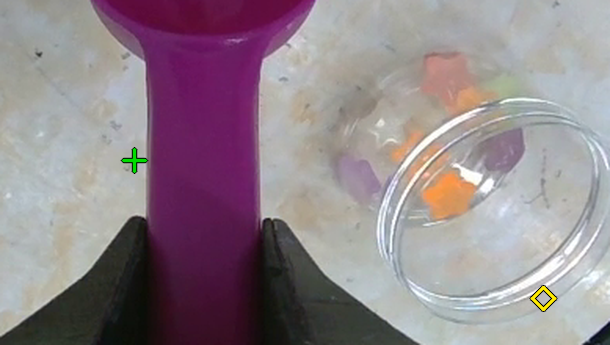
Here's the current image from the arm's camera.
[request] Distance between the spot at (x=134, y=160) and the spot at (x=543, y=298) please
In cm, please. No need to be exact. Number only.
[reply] 21
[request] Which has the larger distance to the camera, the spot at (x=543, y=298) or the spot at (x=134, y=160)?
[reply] spot at (x=543, y=298)
